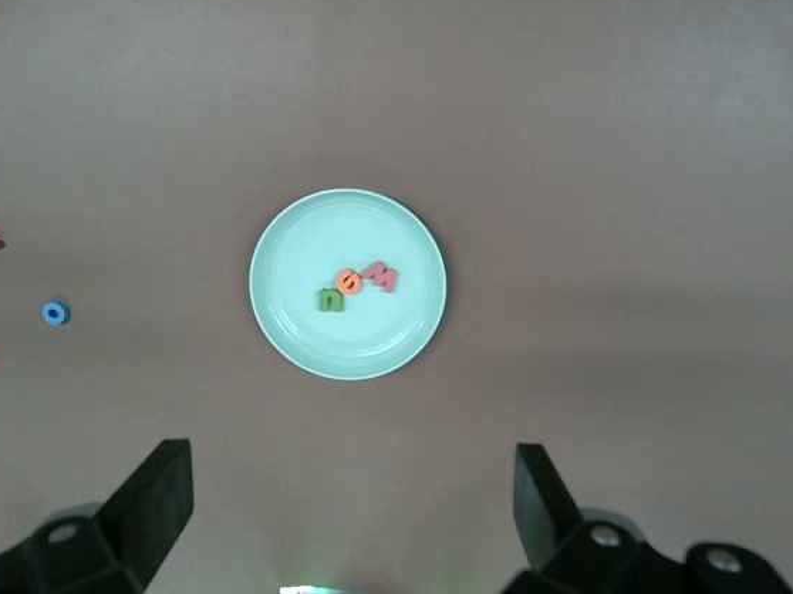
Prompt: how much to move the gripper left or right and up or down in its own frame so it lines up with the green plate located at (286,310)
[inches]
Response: 3.9 left, then 1.8 down

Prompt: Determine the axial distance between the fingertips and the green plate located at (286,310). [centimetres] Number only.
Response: 41.3

